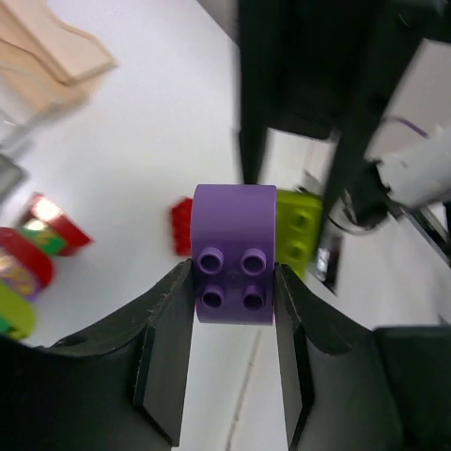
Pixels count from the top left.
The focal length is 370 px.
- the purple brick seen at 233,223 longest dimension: 55 mm
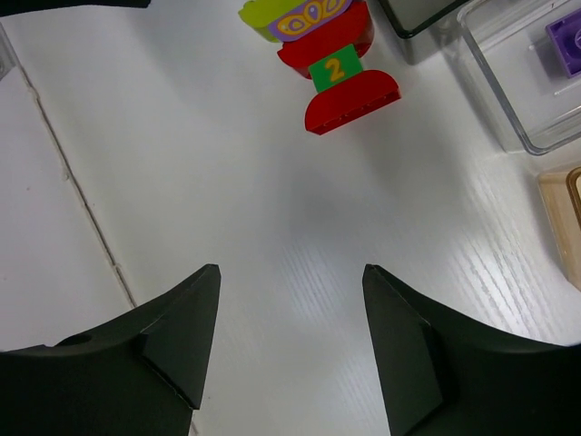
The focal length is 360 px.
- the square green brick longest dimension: 31 mm
